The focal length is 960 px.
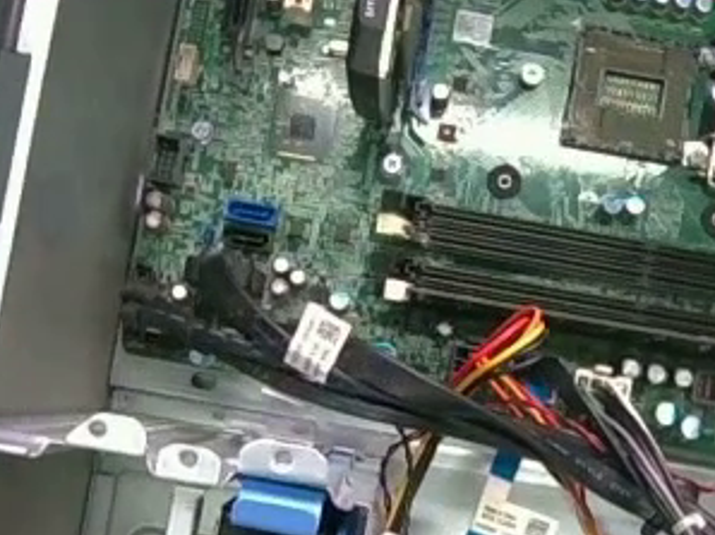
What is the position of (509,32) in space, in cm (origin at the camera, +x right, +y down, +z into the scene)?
(5.3, -8.1, 33.5)

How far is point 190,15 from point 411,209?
10.3cm

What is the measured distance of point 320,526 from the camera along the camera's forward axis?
0.600 ft

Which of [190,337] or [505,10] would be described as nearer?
[190,337]

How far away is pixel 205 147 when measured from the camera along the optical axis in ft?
1.091

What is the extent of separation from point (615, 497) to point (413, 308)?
0.314ft

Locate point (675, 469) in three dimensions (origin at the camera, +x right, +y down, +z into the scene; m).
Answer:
(0.110, 0.070, 0.320)

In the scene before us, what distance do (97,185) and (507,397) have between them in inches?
5.21

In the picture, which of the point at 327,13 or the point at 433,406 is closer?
the point at 433,406

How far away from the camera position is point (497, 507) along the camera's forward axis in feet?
0.903

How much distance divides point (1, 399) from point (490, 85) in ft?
0.633

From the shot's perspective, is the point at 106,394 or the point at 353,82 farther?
the point at 106,394

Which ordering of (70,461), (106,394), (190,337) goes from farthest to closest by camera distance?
(106,394) → (70,461) → (190,337)

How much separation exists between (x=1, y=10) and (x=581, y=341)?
8.20 inches

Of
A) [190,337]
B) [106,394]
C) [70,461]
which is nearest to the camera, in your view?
[190,337]

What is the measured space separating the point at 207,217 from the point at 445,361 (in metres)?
0.094

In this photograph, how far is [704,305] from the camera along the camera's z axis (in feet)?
1.036

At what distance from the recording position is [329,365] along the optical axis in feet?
0.824

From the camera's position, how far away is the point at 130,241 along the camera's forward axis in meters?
0.328

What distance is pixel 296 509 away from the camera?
17.5 centimetres

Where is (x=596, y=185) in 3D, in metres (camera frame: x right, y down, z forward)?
(0.082, -0.028, 0.326)

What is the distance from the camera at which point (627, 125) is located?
327 mm

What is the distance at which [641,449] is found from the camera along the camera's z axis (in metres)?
0.261
